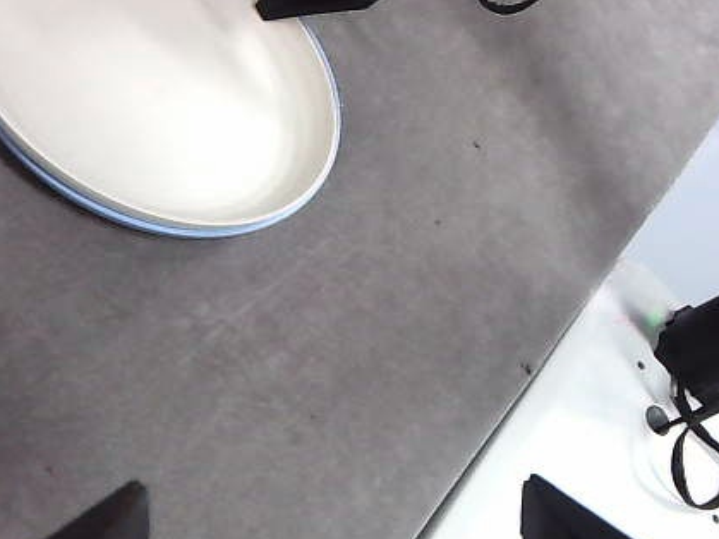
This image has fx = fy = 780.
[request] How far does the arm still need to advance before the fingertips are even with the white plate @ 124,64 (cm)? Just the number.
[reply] 33.3
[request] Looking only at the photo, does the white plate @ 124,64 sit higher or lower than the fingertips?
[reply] higher
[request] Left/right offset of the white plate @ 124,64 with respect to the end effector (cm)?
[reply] left by 11.5
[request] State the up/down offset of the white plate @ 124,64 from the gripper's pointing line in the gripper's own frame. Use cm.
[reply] up by 5.0
